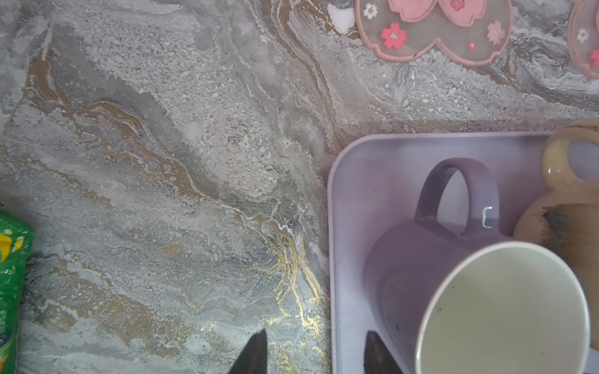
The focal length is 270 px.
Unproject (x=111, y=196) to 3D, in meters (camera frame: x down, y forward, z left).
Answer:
(0.006, 0.186, 0.122)

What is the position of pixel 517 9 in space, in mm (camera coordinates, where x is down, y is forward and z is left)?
(-127, 199, -167)

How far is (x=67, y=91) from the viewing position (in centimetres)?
18.1

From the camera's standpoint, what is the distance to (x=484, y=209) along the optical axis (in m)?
0.123

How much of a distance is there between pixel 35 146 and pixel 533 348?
1.012 feet

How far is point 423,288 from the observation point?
11.8 cm

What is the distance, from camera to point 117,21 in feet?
0.596

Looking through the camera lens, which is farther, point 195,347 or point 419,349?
point 195,347

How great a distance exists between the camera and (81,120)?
183mm

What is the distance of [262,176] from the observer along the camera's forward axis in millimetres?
192

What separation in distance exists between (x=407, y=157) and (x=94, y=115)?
21.1 cm

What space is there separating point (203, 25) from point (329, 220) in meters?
0.146

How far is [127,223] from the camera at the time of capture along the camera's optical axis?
0.615 ft

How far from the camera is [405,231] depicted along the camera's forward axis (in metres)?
0.173

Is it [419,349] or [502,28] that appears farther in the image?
[502,28]

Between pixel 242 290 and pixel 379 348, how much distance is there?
133 millimetres

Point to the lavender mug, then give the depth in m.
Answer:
(498, 331), 0.154 m

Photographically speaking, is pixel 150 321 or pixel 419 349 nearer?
pixel 419 349
